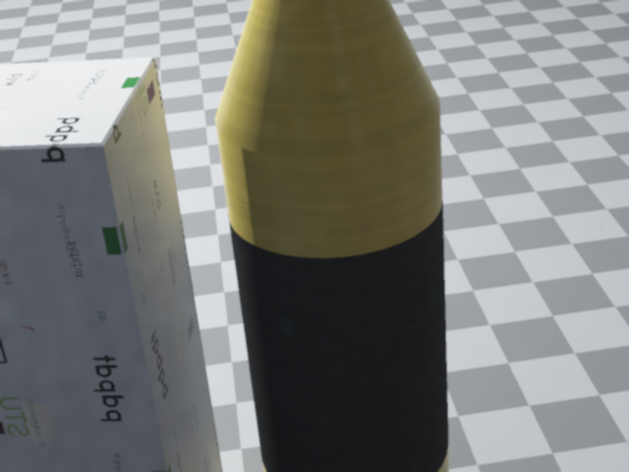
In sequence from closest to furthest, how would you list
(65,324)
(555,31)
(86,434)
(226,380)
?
(65,324) < (86,434) < (226,380) < (555,31)

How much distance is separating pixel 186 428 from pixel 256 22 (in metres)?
0.147

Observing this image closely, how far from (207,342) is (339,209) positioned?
252mm

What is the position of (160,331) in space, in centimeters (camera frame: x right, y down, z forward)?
(-5.1, 3.2, 35.4)

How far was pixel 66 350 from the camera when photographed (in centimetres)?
33.6

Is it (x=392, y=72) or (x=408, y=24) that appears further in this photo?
(x=408, y=24)

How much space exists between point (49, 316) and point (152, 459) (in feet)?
0.205

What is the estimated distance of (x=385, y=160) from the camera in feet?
1.097

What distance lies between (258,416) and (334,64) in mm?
149

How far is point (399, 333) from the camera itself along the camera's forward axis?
1.207ft

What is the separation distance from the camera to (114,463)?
35.8 cm

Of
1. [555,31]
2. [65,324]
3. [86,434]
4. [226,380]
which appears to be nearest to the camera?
[65,324]

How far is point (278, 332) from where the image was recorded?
37.0 centimetres

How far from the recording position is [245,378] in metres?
0.543

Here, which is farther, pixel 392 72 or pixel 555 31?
pixel 555 31

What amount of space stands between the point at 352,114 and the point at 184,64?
0.641m

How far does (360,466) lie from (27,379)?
125mm

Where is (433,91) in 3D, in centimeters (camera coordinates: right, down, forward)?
(4.0, -4.8, 35.4)

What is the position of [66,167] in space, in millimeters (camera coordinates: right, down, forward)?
(-70, -19, 303)

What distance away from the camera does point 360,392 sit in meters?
0.374

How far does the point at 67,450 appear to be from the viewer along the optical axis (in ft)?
1.172

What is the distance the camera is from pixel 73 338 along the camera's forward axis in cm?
33.3
